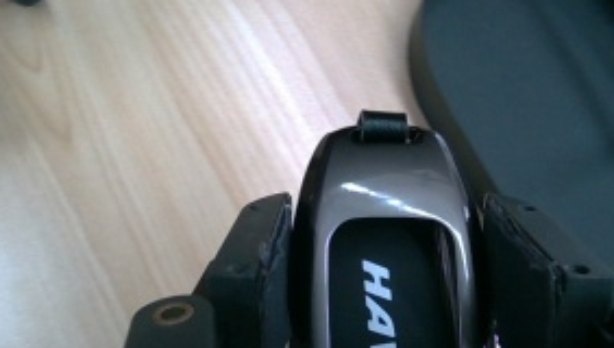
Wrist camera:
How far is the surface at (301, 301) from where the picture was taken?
8.7 cm.
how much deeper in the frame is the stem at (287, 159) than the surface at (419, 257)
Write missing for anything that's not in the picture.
missing
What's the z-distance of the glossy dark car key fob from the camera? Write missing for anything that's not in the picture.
8.3 cm.
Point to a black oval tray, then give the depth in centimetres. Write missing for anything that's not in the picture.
(593, 127), 25.3 cm
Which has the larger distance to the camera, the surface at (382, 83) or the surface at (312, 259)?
The surface at (382, 83).
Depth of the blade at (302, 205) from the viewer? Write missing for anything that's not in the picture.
missing
